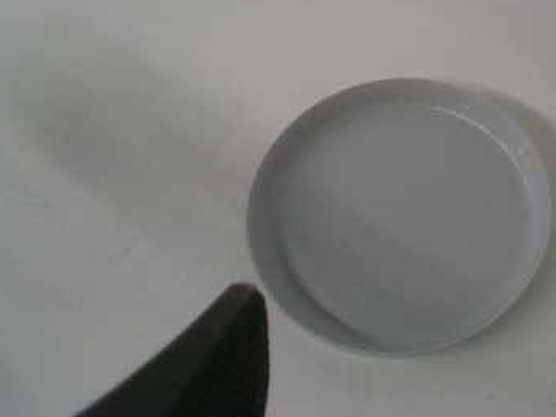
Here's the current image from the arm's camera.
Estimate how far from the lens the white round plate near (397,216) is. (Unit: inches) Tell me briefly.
Approximately 17.6 inches.

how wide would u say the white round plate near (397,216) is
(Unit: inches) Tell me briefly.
Approximately 7.3 inches.

